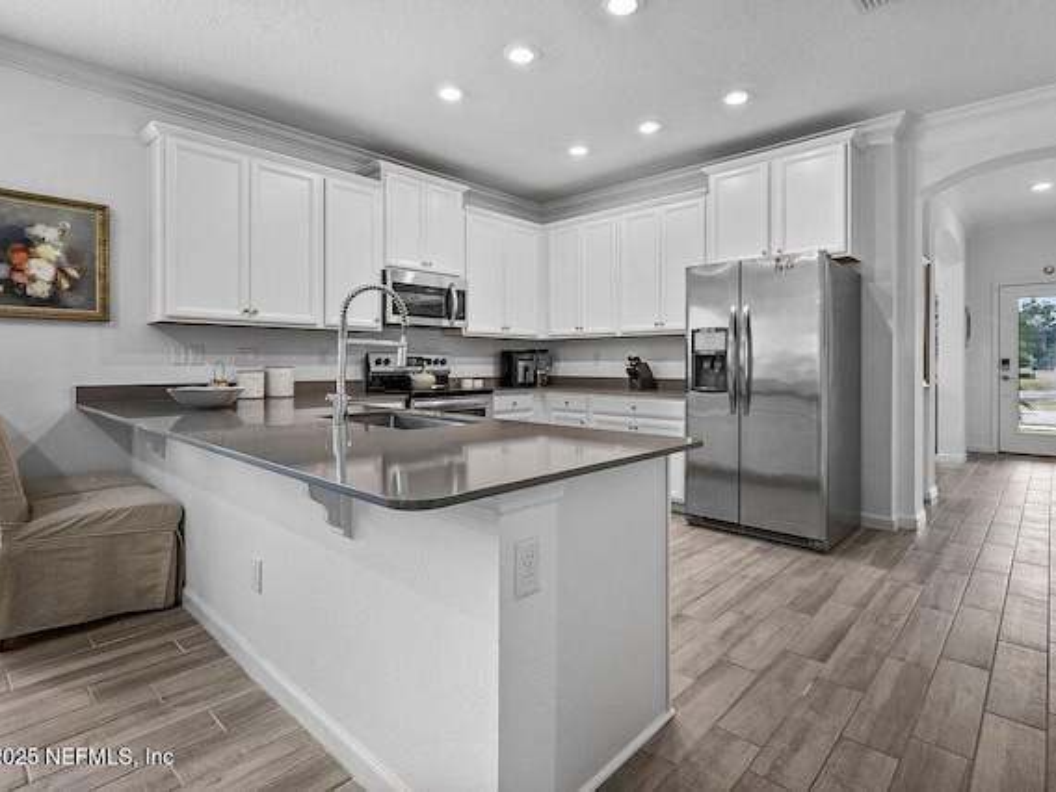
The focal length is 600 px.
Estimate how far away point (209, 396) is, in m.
2.884
